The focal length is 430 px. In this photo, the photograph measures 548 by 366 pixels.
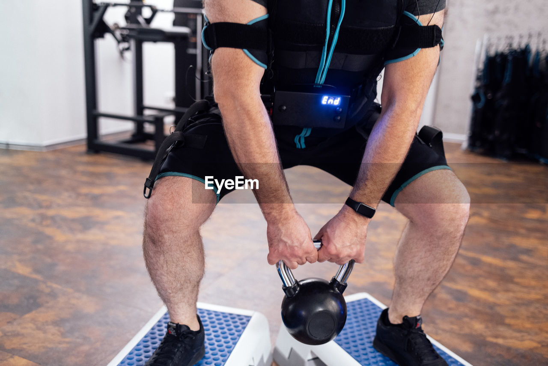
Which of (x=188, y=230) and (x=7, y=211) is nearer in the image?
(x=188, y=230)

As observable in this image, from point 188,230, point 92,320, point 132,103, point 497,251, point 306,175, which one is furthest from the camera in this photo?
point 132,103

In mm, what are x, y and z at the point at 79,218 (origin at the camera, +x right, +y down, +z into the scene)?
(-1050, 191, 2309)

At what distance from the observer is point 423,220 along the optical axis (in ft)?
3.69

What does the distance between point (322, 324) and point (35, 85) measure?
12.0 feet

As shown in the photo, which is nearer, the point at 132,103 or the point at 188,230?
the point at 188,230

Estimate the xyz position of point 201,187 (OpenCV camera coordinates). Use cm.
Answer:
(-18, 1, 105)

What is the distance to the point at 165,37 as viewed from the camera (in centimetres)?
349

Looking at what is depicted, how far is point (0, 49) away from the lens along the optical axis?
12.2 ft

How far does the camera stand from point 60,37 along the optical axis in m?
3.77

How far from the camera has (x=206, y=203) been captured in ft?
3.50

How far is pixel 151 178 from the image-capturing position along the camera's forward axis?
41.2 inches

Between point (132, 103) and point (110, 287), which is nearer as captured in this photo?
point (110, 287)

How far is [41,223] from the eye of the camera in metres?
2.20

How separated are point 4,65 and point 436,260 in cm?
400

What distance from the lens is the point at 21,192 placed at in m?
2.66

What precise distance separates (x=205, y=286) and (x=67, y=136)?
121 inches

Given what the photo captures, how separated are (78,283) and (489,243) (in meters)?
1.98

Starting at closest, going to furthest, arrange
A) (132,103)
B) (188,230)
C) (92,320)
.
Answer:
(188,230) → (92,320) → (132,103)

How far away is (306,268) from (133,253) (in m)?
0.78

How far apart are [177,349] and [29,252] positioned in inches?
45.9

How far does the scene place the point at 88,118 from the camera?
3752mm

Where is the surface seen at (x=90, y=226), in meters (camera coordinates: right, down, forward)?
(-0.95, 0.22, 2.21)
